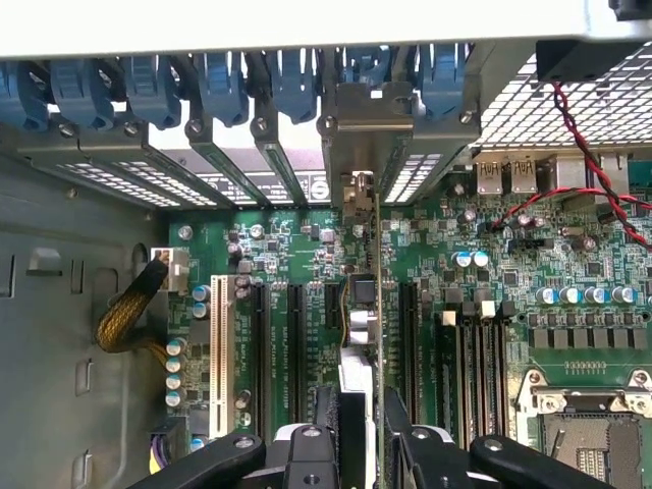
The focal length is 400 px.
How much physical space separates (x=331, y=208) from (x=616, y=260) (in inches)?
6.33

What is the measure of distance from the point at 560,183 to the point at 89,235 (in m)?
0.22

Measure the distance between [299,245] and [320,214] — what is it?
0.02m

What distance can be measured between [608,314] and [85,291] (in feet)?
0.86

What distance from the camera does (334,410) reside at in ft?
0.42

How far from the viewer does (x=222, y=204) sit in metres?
0.22

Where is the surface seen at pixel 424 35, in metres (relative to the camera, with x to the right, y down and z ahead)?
(0.020, -0.042, 0.078)

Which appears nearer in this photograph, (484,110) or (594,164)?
(594,164)

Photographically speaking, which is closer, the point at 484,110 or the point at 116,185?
the point at 484,110

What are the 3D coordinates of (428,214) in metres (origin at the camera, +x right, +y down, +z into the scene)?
(0.058, -0.020, 0.227)

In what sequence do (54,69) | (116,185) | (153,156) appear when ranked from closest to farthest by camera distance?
(54,69) → (153,156) → (116,185)

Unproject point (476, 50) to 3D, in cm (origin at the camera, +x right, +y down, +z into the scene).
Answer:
(4.0, -5.3, 10.6)

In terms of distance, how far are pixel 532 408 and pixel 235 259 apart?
181mm

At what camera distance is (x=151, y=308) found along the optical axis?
21.4 centimetres

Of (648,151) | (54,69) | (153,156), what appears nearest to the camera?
(54,69)

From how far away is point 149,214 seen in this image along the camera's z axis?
221 millimetres

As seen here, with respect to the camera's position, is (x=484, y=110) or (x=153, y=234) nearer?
(x=484, y=110)

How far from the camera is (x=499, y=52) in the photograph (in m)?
0.11

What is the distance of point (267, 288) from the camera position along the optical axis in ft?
0.73

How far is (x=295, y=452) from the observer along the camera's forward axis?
3.81 inches

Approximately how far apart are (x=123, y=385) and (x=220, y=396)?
0.05 metres

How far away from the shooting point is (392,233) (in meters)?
0.23

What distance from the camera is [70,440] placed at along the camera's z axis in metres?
0.16
